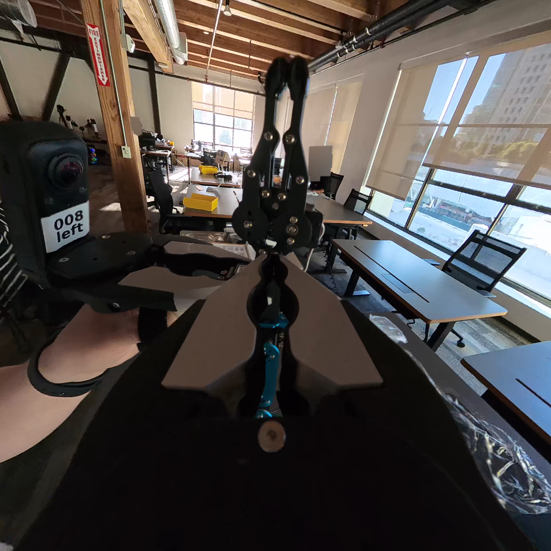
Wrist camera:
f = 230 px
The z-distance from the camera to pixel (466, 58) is 10 feet.
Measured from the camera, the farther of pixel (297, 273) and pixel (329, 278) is pixel (329, 278).
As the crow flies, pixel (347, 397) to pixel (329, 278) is 10 feet.
